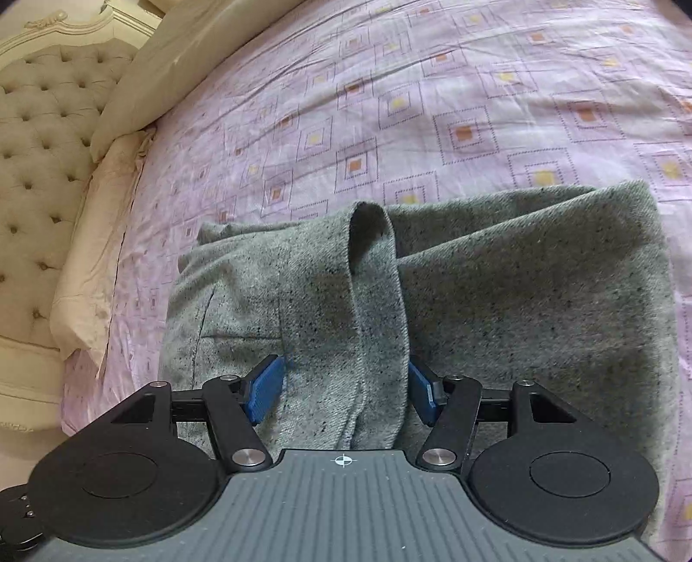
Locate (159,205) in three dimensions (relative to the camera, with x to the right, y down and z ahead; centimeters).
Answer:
(-30.9, -14.3, 47.2)

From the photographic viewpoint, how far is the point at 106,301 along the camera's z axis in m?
0.583

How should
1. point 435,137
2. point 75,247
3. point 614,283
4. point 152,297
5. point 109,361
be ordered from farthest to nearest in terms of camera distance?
1. point 75,247
2. point 109,361
3. point 152,297
4. point 435,137
5. point 614,283

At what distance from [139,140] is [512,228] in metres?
0.940

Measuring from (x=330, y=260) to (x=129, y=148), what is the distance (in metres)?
0.870

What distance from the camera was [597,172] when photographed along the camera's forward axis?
12.1cm

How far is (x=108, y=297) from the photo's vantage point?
58.7cm

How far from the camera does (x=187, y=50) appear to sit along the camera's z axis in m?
0.508

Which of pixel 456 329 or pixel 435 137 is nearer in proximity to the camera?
pixel 456 329

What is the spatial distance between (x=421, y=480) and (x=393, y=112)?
23.1cm

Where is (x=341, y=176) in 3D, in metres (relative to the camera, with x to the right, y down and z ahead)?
(-0.001, -0.084, 0.228)

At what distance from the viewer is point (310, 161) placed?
0.252m

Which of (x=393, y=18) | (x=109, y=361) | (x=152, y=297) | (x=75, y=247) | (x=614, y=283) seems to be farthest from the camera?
(x=75, y=247)

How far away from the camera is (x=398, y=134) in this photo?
204 mm

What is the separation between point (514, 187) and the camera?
0.490 feet

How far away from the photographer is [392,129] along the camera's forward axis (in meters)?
0.208

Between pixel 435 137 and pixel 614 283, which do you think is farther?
pixel 435 137

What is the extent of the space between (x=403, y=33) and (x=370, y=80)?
67mm

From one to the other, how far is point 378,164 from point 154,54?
1.009 meters

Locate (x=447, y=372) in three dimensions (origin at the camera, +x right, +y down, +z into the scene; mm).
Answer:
(49, 38, 143)

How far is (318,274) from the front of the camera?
14.6 centimetres

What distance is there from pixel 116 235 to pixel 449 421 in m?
0.820

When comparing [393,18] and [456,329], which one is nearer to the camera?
[456,329]
